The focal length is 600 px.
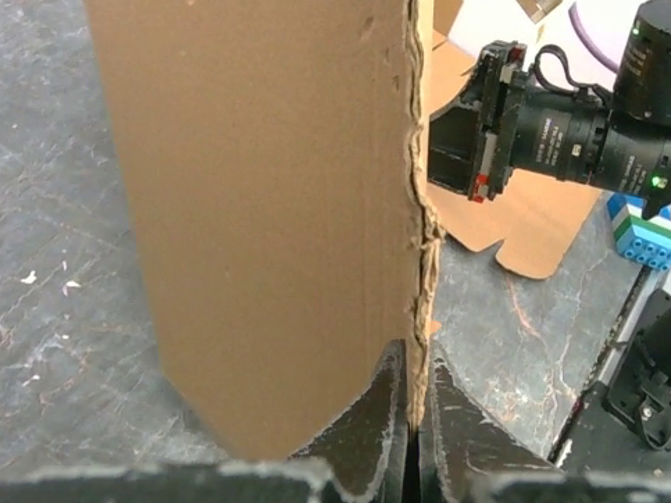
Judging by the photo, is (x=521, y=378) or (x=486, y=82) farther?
(x=521, y=378)

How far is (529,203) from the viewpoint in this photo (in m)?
0.638

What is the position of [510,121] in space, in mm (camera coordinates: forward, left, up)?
(371, -111, 82)

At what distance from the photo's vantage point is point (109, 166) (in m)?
0.512

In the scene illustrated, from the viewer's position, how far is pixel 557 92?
1.244 ft

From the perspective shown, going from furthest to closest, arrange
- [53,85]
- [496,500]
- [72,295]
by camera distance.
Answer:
[53,85] → [72,295] → [496,500]

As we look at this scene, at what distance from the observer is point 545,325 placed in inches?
20.75

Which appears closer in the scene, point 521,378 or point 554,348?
point 521,378

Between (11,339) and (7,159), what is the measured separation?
163 mm

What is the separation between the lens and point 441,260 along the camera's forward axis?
1.795 ft

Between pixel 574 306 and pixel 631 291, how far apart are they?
0.102 metres

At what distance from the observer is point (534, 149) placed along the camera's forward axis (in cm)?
38.2

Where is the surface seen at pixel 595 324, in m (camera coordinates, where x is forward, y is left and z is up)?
(0.546, -0.250, -0.070)

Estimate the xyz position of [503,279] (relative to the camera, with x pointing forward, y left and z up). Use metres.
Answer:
(0.552, -0.159, -0.027)

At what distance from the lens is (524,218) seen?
616 millimetres

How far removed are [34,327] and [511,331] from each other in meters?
0.358

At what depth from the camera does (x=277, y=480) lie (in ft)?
0.114

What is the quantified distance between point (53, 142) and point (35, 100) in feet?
0.174

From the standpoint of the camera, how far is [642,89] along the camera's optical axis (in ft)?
1.084

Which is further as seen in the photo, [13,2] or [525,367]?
[13,2]

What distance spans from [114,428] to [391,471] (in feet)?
1.088

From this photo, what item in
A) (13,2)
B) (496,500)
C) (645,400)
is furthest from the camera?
(13,2)

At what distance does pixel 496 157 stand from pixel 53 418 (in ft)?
1.015
